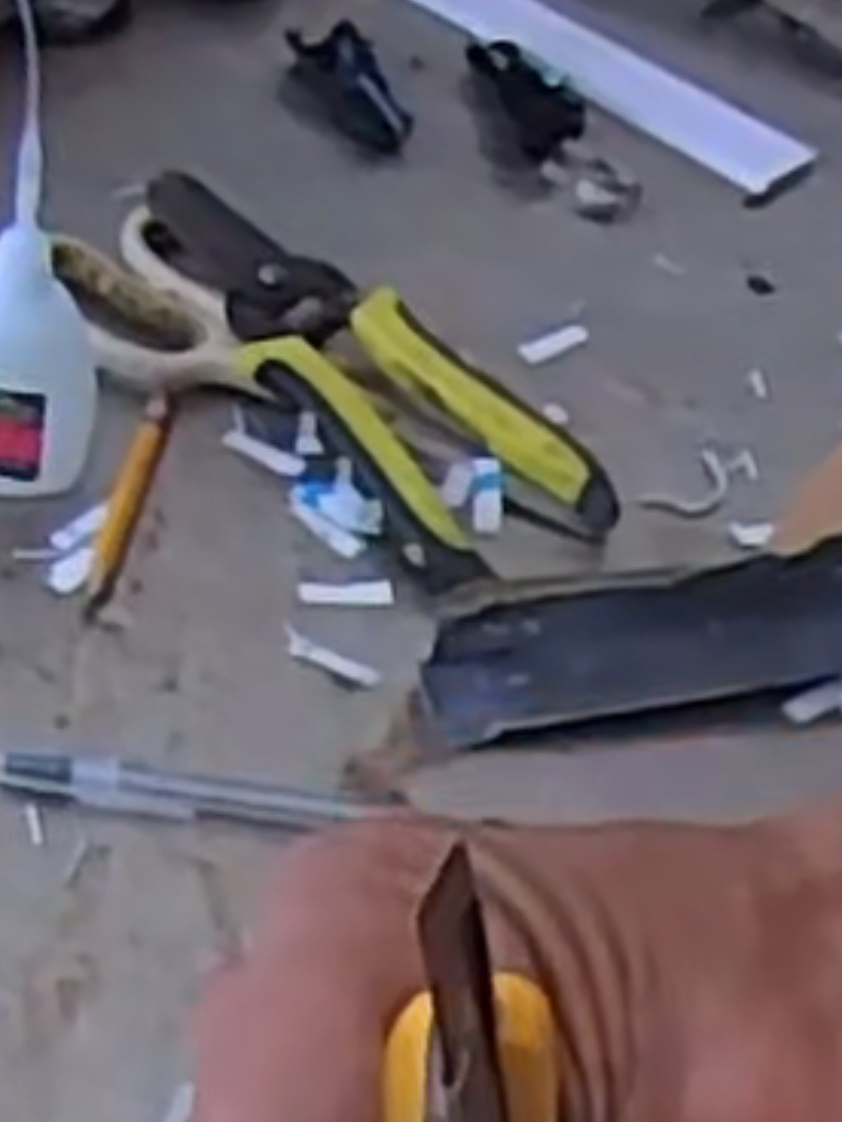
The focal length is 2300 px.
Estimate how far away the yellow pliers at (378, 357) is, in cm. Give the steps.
Opposite edges: (184, 171), (537, 521)
True size parallel to the image plane ≈ 14.7 cm
Apparent size = √((537 - 184)² + (521 - 171)²) = 497 px
Distance from the camera = focal length × true size / apparent size = 2300 × 14.7 / 497 = 68.0 cm
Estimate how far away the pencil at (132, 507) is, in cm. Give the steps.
Opposite edges: (164, 393), (85, 620)
True size parallel to the image plane ≈ 6.7 cm
Apparent size = √((164 - 85)² + (620 - 393)²) = 240 px
Distance from the camera = focal length × true size / apparent size = 2300 × 6.7 / 240 = 64.2 cm
